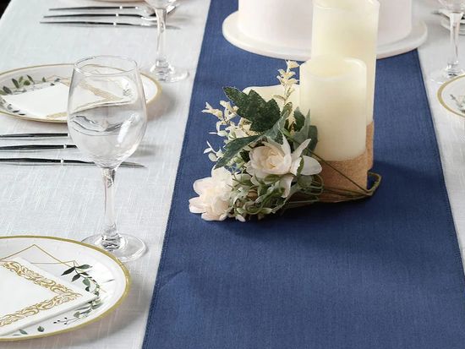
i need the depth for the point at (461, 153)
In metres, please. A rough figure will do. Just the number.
1.8
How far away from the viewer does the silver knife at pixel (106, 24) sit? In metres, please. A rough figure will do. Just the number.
2.1
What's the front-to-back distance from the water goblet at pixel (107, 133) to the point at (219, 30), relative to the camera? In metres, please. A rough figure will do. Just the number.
0.6
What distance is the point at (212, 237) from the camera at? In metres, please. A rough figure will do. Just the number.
1.6
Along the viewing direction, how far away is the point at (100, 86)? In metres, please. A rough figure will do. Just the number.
1.5
